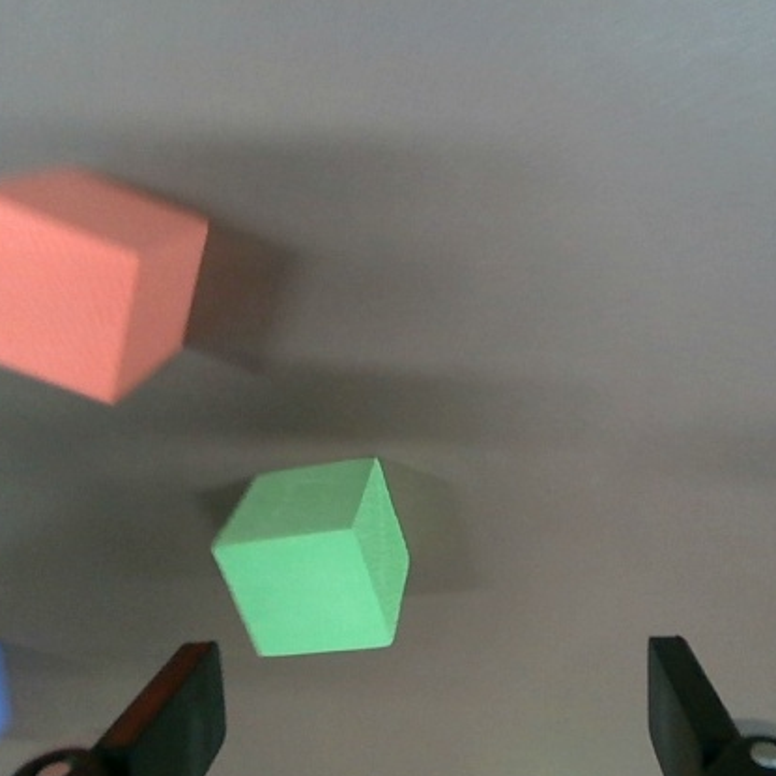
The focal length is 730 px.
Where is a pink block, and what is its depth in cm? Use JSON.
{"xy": [75, 268], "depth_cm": 24.2}
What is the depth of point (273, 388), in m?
0.324
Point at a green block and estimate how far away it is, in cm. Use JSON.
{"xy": [313, 558], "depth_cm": 28.7}
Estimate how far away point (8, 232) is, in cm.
23.8
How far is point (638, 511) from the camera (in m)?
0.341
